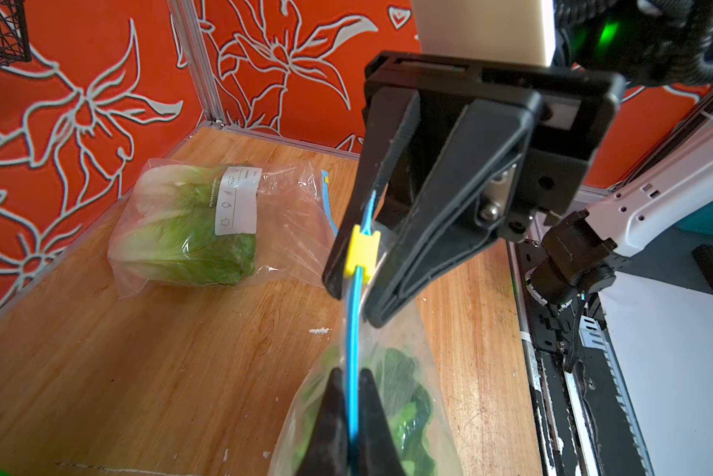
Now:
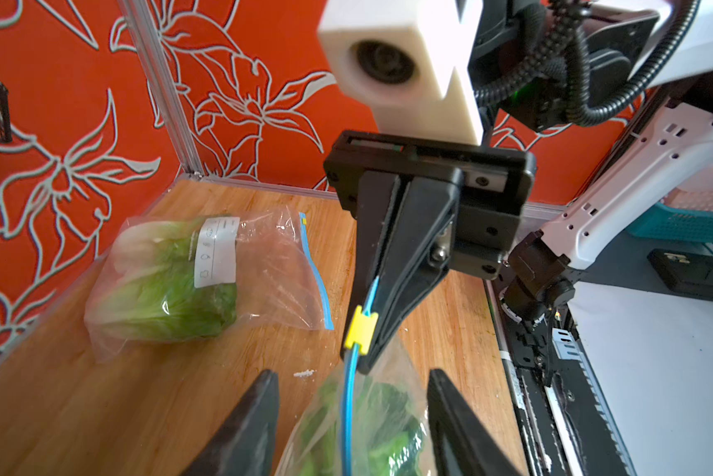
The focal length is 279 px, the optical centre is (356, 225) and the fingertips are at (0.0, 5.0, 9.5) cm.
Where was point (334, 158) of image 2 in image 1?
[379, 77]
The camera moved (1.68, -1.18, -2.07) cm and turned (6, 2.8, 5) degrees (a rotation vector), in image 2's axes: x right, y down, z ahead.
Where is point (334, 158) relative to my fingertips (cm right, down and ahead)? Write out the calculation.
Match in image 1: (379, 77)
Lens distortion: small, but non-square pixels can throw off triangulation
Estimated depth ≈ 15.5 cm
Right of the camera ≈ -1.2 cm
Down from the camera ≈ -3.5 cm
Offset = (right, down, depth) - fingertips = (-1.2, -3.5, 15.5) - (0.0, 5.0, 9.5) = (-1.2, -8.5, 6.0) cm
Between the fingers? no
